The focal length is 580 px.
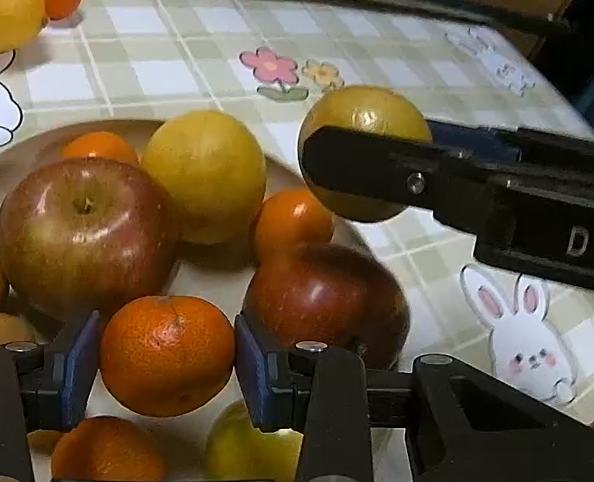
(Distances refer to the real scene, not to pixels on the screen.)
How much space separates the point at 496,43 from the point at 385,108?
453 mm

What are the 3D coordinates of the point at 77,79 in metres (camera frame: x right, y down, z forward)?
(-0.122, -0.091, 0.297)

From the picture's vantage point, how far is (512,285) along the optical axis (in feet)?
1.104

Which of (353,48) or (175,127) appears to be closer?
(175,127)

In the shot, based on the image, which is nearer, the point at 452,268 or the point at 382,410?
the point at 382,410

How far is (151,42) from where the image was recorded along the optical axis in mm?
343

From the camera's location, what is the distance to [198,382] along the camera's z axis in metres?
0.132

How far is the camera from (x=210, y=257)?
0.836 ft

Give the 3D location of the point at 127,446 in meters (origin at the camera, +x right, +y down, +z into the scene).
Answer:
(-0.047, 0.061, 0.156)

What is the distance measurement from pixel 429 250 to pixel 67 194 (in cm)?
21.2

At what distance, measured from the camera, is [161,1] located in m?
0.376

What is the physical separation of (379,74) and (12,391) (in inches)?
15.28

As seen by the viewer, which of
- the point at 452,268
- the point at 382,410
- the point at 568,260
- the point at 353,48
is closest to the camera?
the point at 382,410

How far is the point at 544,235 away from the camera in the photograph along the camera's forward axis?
12.7cm

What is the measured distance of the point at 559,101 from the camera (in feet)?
1.767

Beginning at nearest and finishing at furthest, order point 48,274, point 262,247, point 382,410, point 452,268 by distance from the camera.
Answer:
point 382,410, point 48,274, point 262,247, point 452,268

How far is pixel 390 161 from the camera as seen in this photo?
162 mm

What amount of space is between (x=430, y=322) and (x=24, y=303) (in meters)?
0.198

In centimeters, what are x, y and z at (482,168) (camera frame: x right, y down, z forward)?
(4.8, -1.7, 14.3)

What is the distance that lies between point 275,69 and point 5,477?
0.346 meters

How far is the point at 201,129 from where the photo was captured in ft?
0.746

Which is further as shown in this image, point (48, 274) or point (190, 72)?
point (190, 72)
